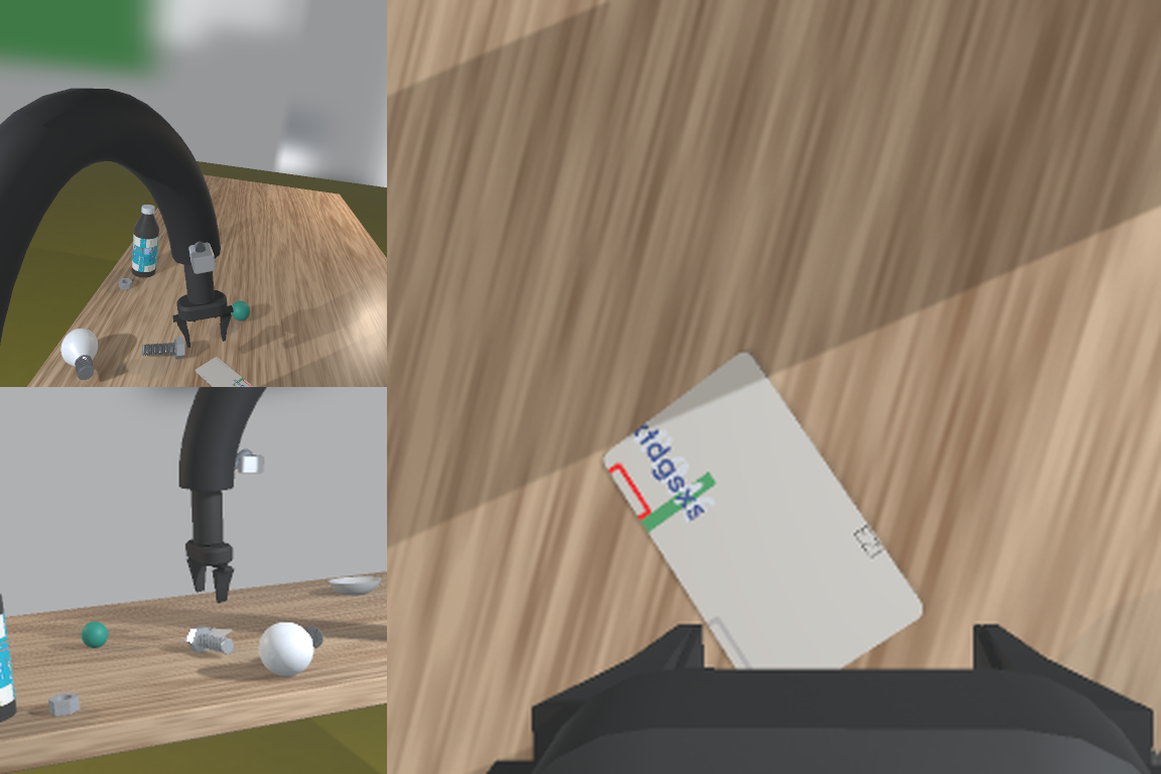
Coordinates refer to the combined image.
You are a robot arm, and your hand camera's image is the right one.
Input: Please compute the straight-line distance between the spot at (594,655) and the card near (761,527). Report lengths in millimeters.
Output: 65
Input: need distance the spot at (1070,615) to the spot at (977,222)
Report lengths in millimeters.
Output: 104
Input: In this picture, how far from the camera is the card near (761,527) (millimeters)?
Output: 243
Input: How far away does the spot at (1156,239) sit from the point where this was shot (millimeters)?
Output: 215
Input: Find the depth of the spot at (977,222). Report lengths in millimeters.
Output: 227
